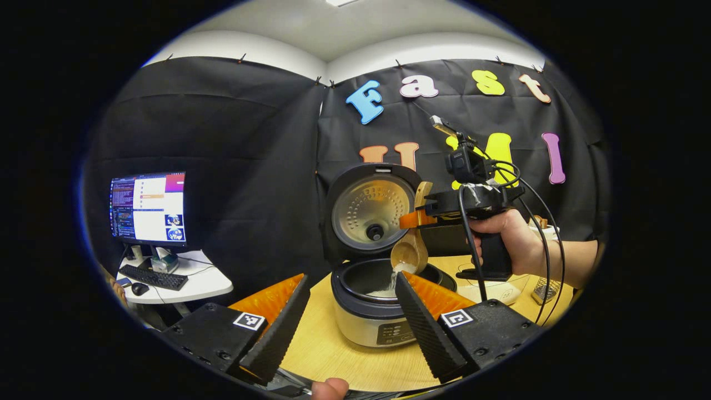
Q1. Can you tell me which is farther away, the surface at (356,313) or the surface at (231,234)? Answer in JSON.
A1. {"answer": "surface at (231,234)"}

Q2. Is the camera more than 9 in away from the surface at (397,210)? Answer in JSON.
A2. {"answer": true}

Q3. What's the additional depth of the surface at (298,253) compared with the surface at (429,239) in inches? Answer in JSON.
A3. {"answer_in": 6}

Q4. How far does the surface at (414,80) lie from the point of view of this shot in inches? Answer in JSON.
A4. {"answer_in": 29}

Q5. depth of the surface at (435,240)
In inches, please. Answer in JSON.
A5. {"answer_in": 28}

